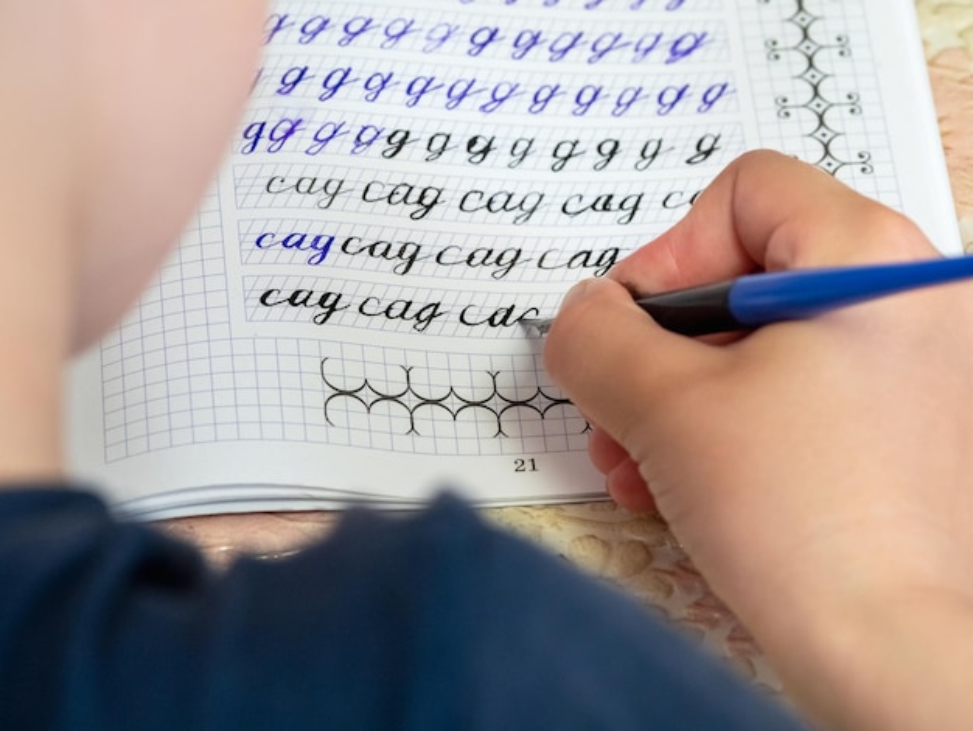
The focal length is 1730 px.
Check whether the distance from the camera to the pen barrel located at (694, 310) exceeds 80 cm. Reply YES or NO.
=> NO.
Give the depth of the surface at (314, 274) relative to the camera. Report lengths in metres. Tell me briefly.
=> Relative to the camera, the surface at (314, 274) sits at a depth of 0.407 m.
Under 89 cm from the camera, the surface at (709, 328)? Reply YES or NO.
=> YES.
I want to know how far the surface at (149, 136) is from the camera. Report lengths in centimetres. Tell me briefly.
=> The camera sees the surface at (149, 136) at a depth of 33.6 cm.
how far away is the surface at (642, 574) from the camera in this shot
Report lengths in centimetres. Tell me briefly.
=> The surface at (642, 574) is at a depth of 37.9 cm.
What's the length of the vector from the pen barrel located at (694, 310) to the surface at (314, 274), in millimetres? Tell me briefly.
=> Between the pen barrel located at (694, 310) and the surface at (314, 274), the distance is 98 mm.
